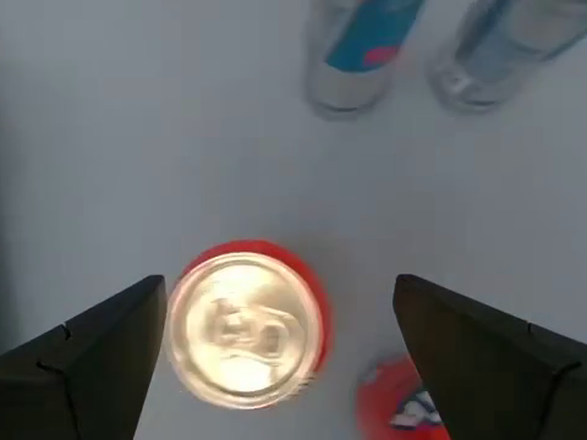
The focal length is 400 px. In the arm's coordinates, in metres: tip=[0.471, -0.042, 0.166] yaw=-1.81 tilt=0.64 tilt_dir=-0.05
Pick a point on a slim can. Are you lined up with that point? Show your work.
Slim can: pixel (248, 330)
Going straight down, the gripper lands at: (284, 301)
Gap right in the picture ~ -0.013 m
Gap up in the picture ~ -0.009 m
Picture right, in the arm's axes = (cos(yaw), sin(yaw)) = (cos(-1.81), sin(-1.81)) = (-0.237, -0.972)
Picture up, in the arm's axes = (-sin(yaw), cos(yaw)) = (0.972, -0.237)
Move = gap right * picture right + gap up * picture up = -0.013 * (-0.237, -0.972) + (-0.009) * (0.972, -0.237) = (-0.006, 0.015) m
Goal = tip + move = (0.471, -0.042) + (-0.006, 0.015) = (0.465, -0.027) m
Length of the move = sqrt((-0.006)**2 + 0.015**2) = 0.016 m
Lined up (within 0.02 m)? 0.016 < 0.02, so yes
